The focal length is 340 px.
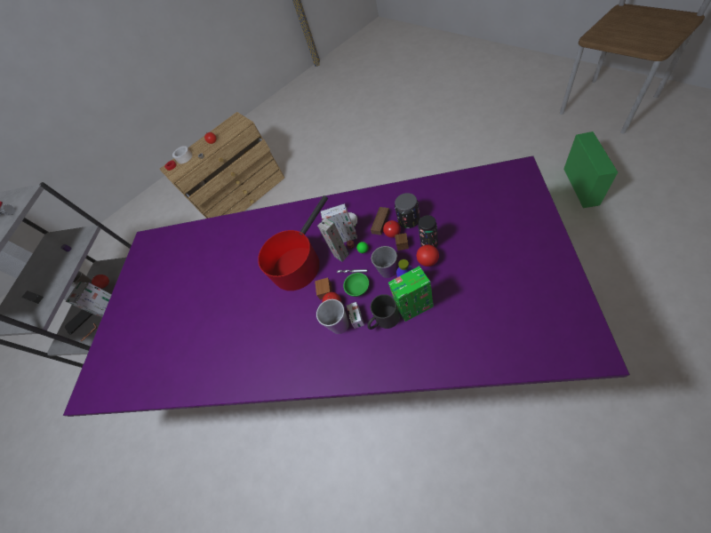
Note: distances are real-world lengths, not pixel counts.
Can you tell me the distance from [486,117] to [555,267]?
1.73m

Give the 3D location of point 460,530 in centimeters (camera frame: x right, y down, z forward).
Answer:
(40.0, 100.5, 128.8)

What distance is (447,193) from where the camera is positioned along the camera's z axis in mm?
1325

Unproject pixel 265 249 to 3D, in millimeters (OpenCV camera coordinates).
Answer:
(-339, -65, 1273)

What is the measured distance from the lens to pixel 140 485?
166.6 cm

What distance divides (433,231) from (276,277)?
1.819 ft

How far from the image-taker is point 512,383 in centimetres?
93.2

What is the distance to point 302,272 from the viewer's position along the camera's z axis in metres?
1.19

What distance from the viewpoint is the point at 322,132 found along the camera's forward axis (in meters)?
2.78

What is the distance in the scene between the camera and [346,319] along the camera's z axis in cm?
108.5

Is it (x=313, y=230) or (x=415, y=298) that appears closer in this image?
(x=415, y=298)

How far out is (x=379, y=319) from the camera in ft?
3.40

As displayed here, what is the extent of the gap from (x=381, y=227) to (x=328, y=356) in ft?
1.68

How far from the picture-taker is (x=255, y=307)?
126.5 cm

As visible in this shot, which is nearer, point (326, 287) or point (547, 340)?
point (547, 340)

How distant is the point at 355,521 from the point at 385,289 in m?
0.99

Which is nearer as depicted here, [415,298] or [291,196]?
[415,298]

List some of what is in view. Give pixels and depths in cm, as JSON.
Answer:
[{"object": "jar", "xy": [427, 231], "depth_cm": 111.4}, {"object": "pot", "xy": [291, 256], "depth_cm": 134.7}, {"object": "cup", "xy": [385, 259], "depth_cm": 120.5}, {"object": "box", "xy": [411, 293], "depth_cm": 96.2}]
